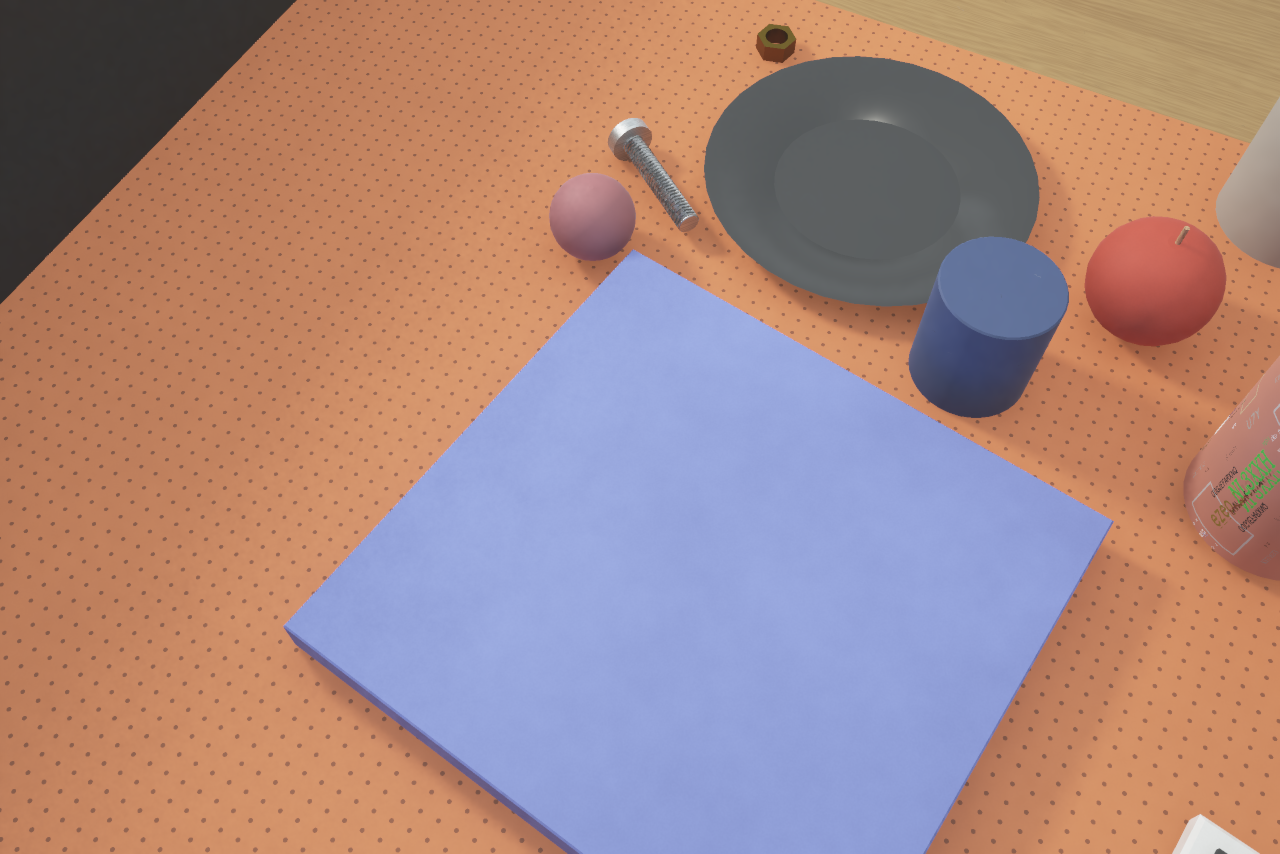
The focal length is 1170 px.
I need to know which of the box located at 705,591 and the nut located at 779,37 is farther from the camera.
Probably the nut.
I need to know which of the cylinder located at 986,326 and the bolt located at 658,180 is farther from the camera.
Probably the bolt.
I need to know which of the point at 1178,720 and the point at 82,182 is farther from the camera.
Probably the point at 82,182.
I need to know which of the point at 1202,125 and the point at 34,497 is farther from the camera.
Probably the point at 1202,125.
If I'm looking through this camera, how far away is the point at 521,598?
47.6 centimeters, roughly.
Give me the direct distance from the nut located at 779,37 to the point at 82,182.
Best guess: 42.7 centimeters.
